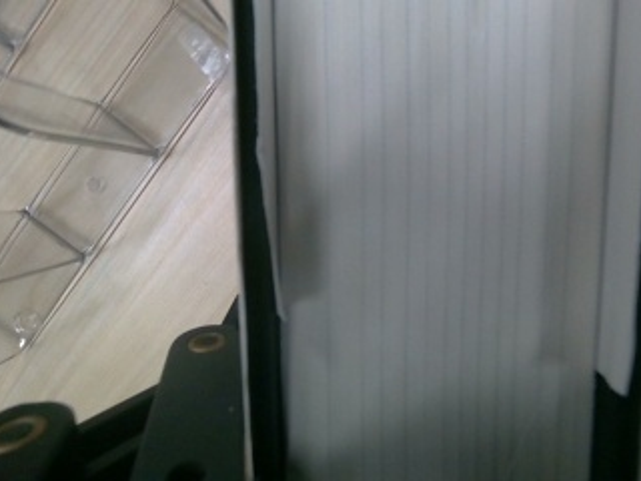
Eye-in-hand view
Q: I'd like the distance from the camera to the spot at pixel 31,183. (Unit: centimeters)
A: Around 27.1cm.
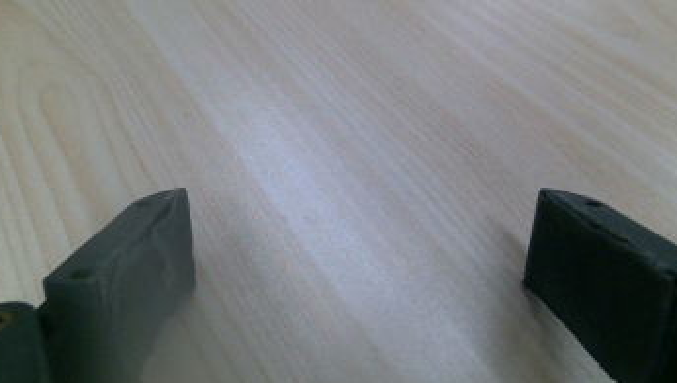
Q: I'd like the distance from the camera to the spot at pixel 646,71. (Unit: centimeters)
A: Around 13.7cm.
